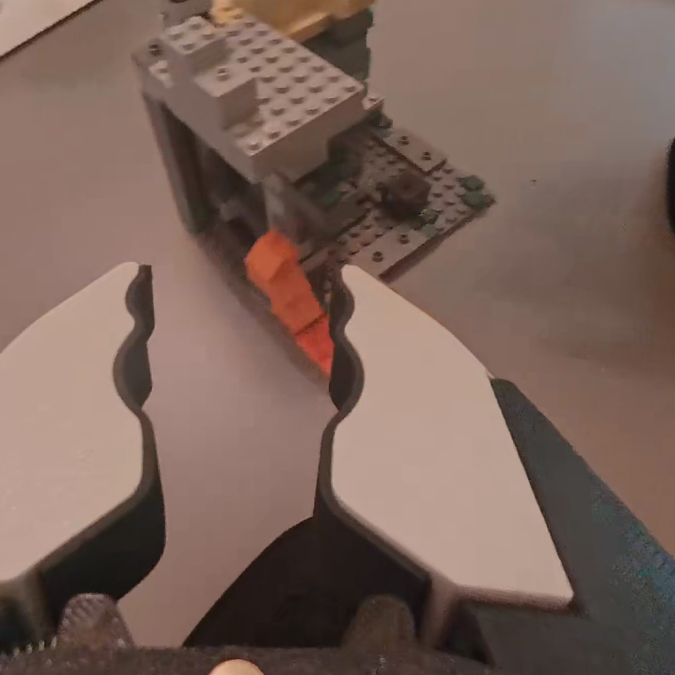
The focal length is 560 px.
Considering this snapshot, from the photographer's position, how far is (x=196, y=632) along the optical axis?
17.8cm

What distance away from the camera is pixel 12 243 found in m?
0.272

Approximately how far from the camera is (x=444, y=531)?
72mm

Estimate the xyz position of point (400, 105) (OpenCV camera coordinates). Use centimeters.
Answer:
(3.3, -13.7, 33.3)

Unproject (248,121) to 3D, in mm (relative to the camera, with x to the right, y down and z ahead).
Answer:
(-31, -72, 180)

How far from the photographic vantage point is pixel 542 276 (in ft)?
0.894

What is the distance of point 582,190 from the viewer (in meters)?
0.300

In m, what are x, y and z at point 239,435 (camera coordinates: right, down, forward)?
(-0.042, 0.039, 0.226)

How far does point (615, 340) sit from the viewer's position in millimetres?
257

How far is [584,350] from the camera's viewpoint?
9.99 inches

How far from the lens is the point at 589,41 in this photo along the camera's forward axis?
364 mm

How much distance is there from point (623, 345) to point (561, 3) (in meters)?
0.257

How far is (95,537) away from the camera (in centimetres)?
6.3
